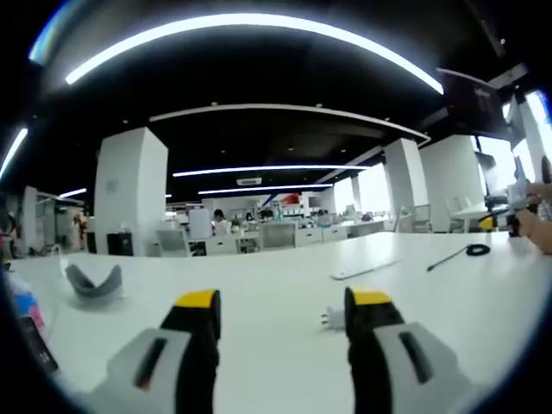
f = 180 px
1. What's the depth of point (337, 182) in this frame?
578.2 centimeters from the camera.
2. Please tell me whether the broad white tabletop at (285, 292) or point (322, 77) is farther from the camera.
Point (322, 77), by depth.
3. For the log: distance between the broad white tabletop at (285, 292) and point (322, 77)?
About 275.1 centimeters apart.
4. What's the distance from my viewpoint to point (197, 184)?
Depth: 508.1 centimeters.
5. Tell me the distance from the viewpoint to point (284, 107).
The depth is 258.6 centimeters.
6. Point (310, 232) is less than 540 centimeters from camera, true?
yes
